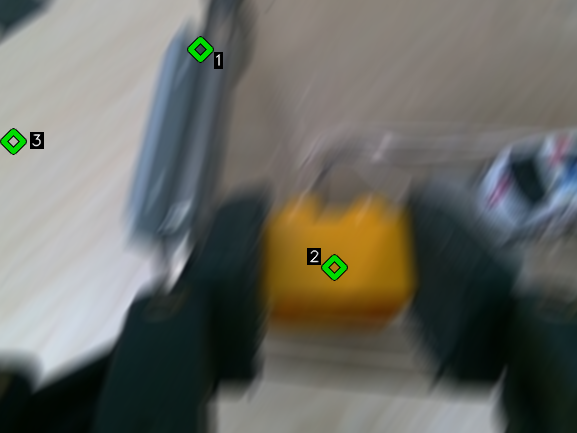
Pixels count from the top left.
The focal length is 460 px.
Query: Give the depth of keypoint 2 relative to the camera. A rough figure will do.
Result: 96 mm
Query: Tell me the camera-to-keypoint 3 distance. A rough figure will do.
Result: 311 mm
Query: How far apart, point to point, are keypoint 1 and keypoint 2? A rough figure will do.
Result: 100 mm
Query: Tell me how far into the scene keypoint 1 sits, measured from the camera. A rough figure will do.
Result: 157 mm
